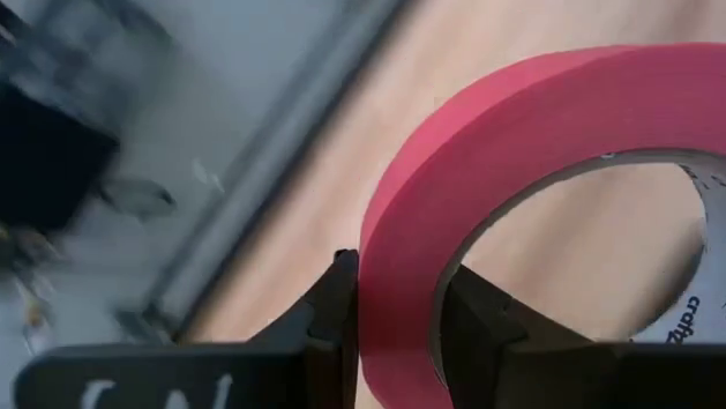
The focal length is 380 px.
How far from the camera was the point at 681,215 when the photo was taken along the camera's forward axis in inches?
10.76

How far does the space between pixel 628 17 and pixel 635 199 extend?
18.2 centimetres

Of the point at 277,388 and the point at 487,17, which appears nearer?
the point at 277,388

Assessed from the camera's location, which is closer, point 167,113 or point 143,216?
point 143,216

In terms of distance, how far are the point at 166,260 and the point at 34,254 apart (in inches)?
32.59

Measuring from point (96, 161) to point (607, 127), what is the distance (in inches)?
97.55

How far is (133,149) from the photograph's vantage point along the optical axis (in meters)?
2.062

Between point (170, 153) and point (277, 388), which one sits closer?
point (277, 388)

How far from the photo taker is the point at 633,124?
0.230ft

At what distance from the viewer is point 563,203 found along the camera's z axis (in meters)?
0.309

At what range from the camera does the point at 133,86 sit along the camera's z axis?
209.8 cm

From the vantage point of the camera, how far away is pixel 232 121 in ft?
5.944

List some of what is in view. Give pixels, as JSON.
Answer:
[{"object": "tape ring", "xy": [395, 332]}]

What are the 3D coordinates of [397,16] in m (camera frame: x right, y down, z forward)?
(0.042, -0.227, 0.452)

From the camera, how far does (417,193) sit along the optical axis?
7.5 centimetres

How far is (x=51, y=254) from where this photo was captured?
75.85 inches

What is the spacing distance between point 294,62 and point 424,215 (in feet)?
6.110

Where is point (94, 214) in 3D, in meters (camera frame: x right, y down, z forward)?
(-1.451, 0.053, 1.997)
